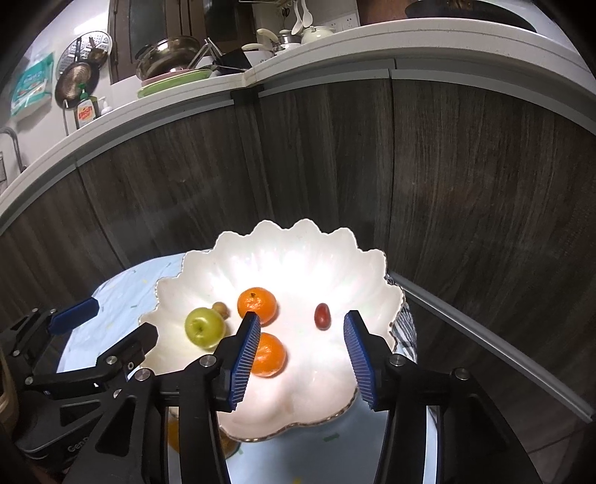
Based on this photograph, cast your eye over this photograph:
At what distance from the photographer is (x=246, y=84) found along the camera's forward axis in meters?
0.41

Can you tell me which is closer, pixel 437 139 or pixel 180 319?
pixel 437 139

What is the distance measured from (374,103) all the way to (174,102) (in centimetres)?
39.7

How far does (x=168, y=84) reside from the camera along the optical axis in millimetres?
496

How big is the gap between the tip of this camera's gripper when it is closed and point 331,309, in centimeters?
15.1

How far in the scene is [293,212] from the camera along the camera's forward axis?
567 mm

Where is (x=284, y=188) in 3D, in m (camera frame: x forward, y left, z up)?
(0.550, 0.042, 0.168)

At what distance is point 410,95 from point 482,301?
289 millimetres

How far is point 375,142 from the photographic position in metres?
0.28

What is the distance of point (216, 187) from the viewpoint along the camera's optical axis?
0.53 m

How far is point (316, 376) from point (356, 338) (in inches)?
5.47

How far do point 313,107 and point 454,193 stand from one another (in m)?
0.27

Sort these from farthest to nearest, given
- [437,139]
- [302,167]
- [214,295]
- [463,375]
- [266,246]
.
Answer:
[302,167] > [266,246] > [214,295] > [437,139] > [463,375]

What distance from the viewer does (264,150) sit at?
540 millimetres

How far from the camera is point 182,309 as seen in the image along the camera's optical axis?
26.7 cm

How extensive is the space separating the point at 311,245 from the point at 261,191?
1.172 feet

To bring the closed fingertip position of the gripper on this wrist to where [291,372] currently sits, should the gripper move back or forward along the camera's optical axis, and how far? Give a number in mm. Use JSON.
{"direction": "forward", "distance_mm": 87}

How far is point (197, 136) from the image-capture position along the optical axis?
0.43m

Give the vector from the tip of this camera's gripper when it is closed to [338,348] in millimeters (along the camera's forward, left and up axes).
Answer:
(100, -38, -61)

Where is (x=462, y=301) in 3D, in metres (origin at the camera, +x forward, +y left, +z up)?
(0.279, -0.242, -0.068)

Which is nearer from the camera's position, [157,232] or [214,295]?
[214,295]

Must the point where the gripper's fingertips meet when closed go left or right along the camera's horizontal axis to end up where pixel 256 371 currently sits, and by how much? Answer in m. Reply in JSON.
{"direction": "left", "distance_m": 0.045}

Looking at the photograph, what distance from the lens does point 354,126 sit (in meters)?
0.30

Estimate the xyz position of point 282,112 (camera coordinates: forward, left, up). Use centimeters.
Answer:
(40.7, 4.0, 29.6)

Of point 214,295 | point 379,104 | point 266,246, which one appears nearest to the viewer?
point 379,104

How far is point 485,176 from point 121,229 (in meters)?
0.66

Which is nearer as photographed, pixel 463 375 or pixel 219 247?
pixel 463 375
